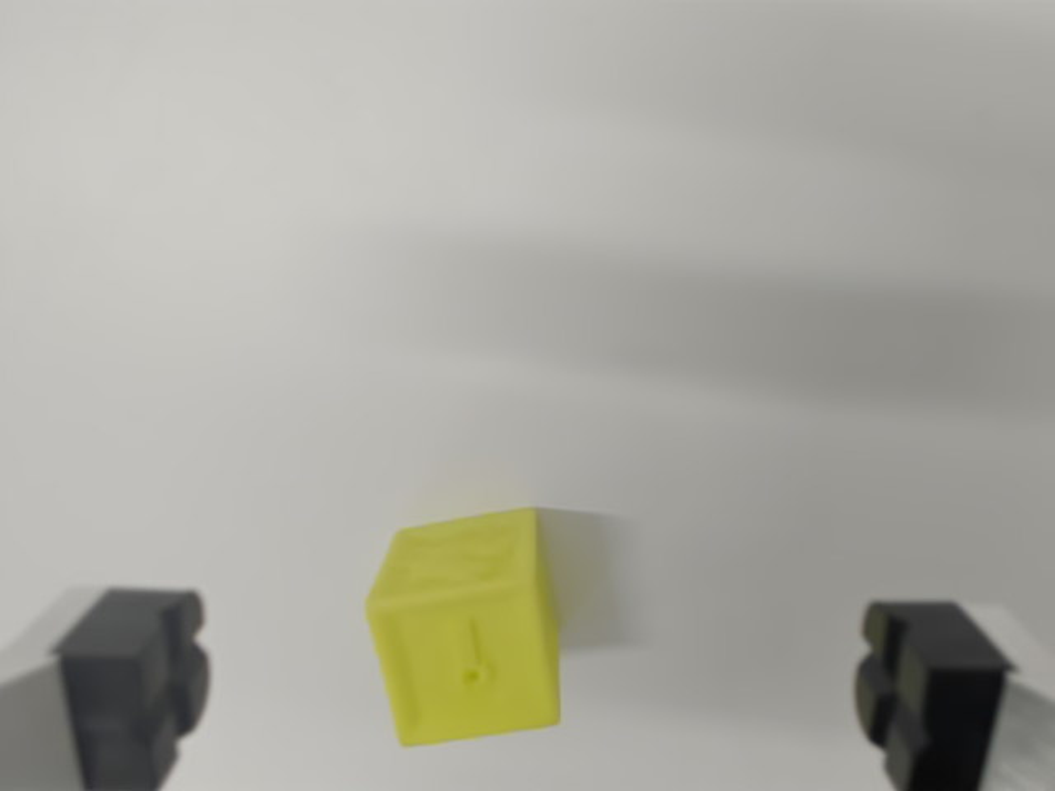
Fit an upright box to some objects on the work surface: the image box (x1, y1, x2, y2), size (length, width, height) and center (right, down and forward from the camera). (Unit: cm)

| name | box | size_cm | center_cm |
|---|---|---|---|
| yellow cube | [366, 509, 560, 745] | [5.7, 5.6, 5.3] | [-1.8, 7.7, 29.2] |

